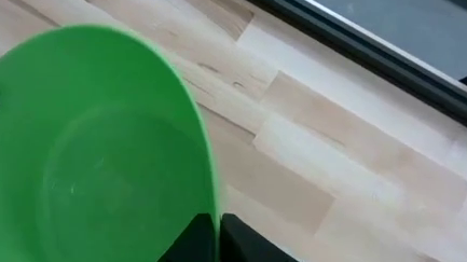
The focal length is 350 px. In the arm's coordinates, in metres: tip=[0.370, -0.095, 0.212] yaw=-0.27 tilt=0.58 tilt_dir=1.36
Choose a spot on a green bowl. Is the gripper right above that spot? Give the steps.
Green bowl: at (76, 182)
Going straight down, the gripper lands at: (208, 246)
Error right in the picture ≈ -0.066 m
Error up in the picture ≈ 0.026 m
Picture right, in the arm's axes = (cos(yaw), sin(yaw)) = (cos(-0.27), sin(-0.27)) = (0.964, -0.267)
Picture up, in the arm's axes = (-sin(yaw), cos(yaw)) = (0.267, 0.964)
Move = error right · picture right + error up · picture up = -0.066 · (0.964, -0.267) + 0.026 · (0.267, 0.964) = (-0.057, 0.043) m
Target = tip + move = (0.370, -0.095) + (-0.057, 0.043) = (0.313, -0.052) m
Length of the move = √((-0.057)² + 0.043²) = 0.071 m
Lined up (within 0.02 m)? 0.071 ≥ 0.02, so no
